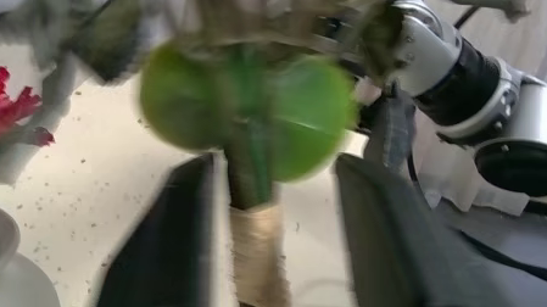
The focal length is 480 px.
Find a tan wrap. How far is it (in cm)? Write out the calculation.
Pixel: (256, 228)
Edge pixels: (233, 273), (283, 268)
Apparent size = sqrt((283 - 233)^2 + (273 - 268)^2) = 50 px
Actual size ≈ 1.1 cm
Depth = focal length * actual size / apparent size = 480 * 1.1 / 50 = 10.6 cm
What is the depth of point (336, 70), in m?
0.09
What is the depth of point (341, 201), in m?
0.10
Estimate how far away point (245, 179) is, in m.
0.10
